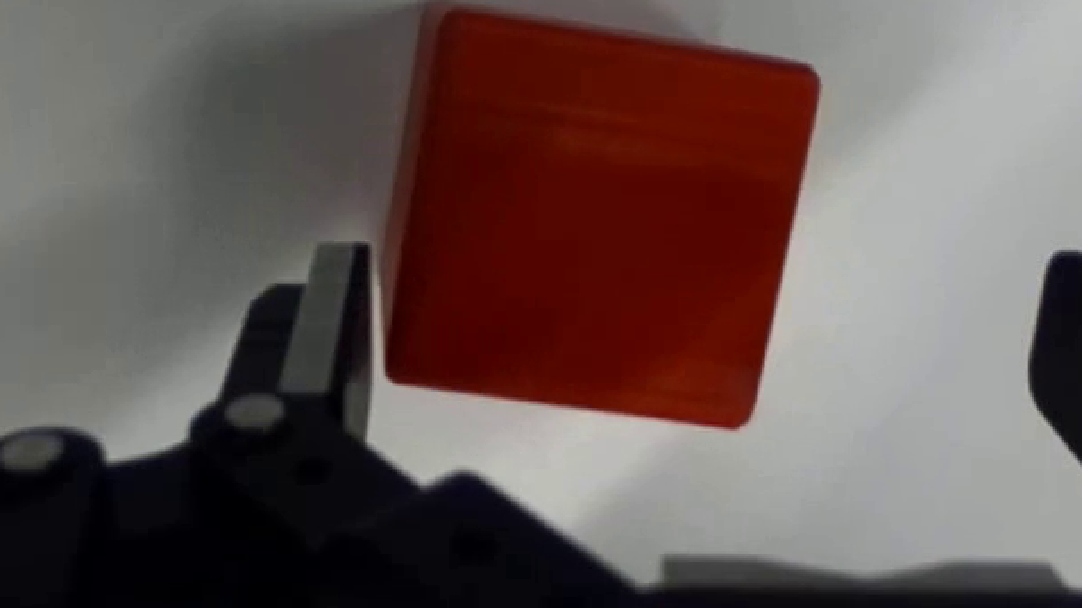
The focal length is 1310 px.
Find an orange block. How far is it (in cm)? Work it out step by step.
Pixel: (600, 160)
Edge pixels: (395, 188), (784, 252)
Span in pixels = √((784 - 395)² + (252 - 188)²) = 394 px
True span ≈ 5.4 cm
Depth = focal length × true span / span in pixels = 1310 × 5.4 / 394 = 18.0 cm
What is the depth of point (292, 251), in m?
0.22
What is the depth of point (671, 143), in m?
0.18
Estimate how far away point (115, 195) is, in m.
0.21
